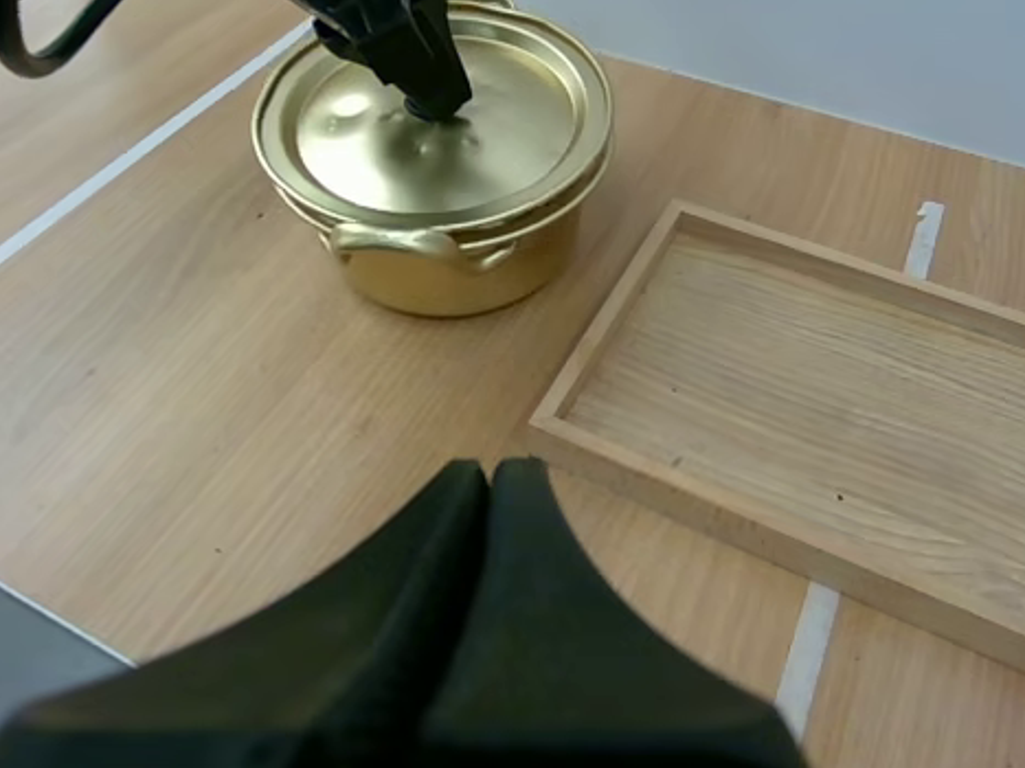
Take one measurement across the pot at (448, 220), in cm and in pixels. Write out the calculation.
True size ≈ 16.1 cm
Opposite edges: (292, 211), (611, 106)
Size in the image = √((611 - 292)² + (211 - 106)²) = 336 px
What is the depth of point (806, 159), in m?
0.521
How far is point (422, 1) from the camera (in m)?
0.342
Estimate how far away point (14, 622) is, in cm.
32.0
